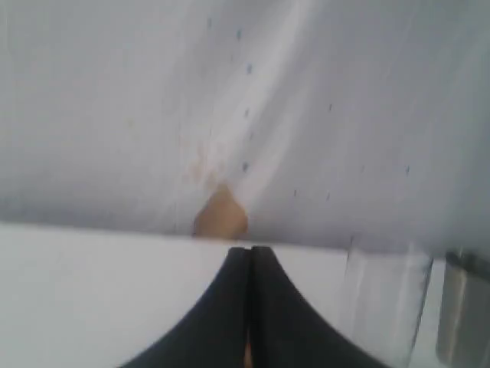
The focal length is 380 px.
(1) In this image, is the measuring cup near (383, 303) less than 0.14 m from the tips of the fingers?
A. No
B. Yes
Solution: A. No
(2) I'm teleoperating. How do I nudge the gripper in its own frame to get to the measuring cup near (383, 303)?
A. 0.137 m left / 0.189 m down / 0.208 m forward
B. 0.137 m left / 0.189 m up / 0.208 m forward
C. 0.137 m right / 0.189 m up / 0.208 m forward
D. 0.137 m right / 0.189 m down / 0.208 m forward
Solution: D. 0.137 m right / 0.189 m down / 0.208 m forward
